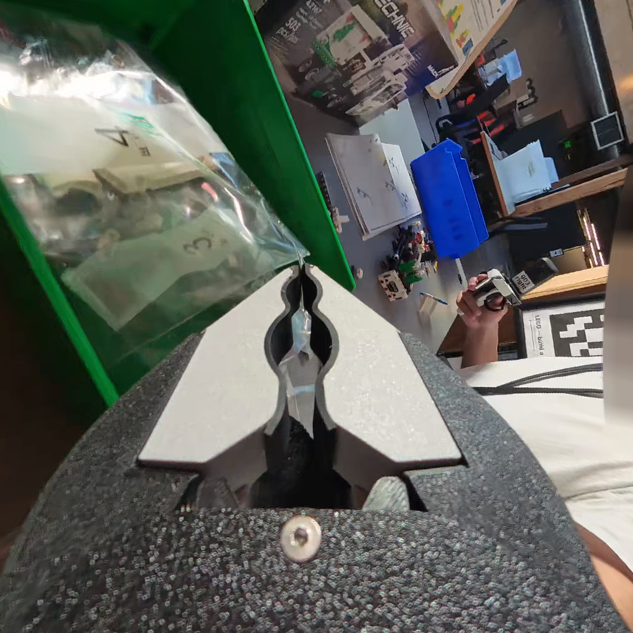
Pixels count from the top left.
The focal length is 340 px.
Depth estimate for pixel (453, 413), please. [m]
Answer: I'd say 0.076 meters.
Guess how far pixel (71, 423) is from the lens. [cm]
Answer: 19.0 centimeters from the camera.
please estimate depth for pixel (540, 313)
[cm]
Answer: Pixel (540, 313) sits about 104.0 centimeters away.
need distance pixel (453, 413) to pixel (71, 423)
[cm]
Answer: About 21.0 centimeters apart.
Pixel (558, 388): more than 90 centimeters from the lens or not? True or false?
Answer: False.
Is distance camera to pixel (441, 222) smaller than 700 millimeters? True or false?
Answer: False.
